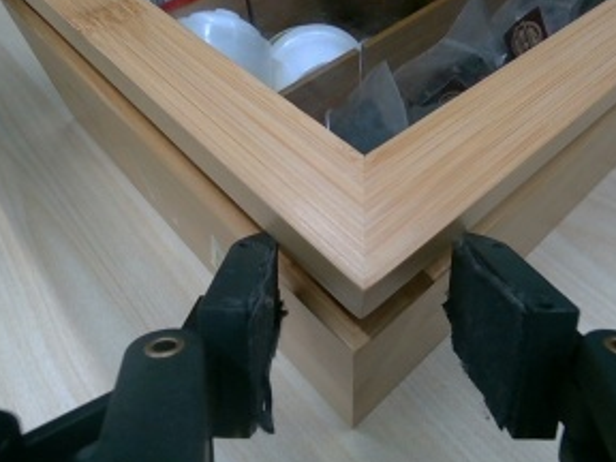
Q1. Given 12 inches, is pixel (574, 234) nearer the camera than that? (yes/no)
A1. yes

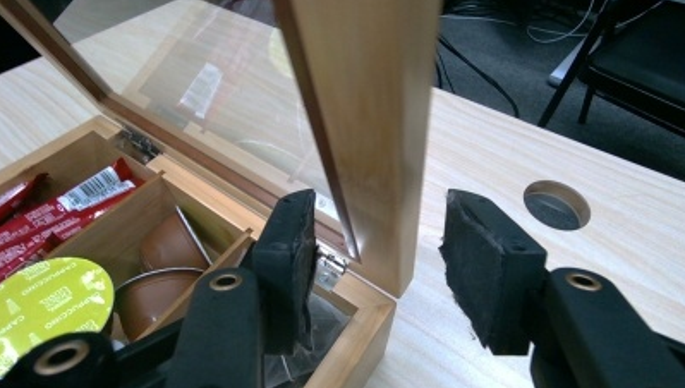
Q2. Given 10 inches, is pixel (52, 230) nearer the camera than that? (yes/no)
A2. yes

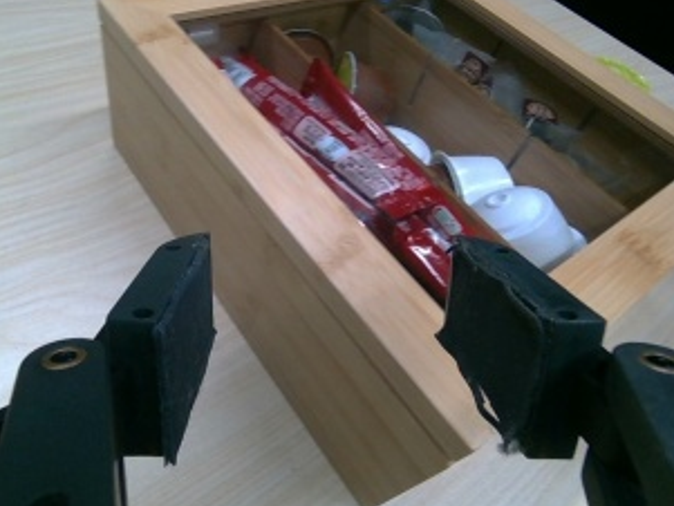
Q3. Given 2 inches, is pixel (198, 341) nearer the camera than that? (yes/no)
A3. no

